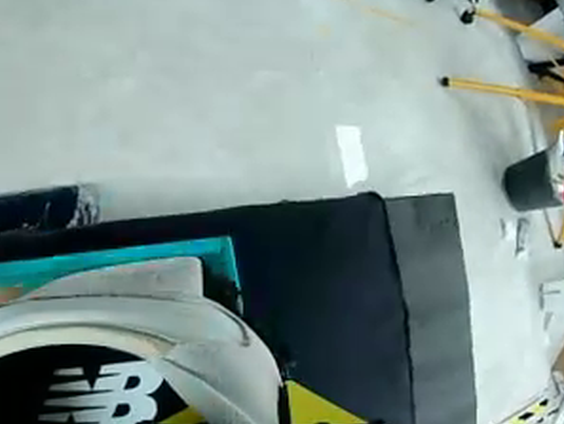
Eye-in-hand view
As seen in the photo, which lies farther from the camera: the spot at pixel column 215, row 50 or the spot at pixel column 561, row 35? spot at pixel column 561, row 35
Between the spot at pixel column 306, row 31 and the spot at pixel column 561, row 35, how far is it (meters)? 1.44
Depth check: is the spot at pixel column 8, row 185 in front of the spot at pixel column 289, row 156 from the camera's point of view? Yep
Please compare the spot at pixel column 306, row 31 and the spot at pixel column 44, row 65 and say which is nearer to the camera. spot at pixel column 44, row 65
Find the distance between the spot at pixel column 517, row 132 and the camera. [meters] 1.67
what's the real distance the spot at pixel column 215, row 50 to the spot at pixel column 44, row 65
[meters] 0.57
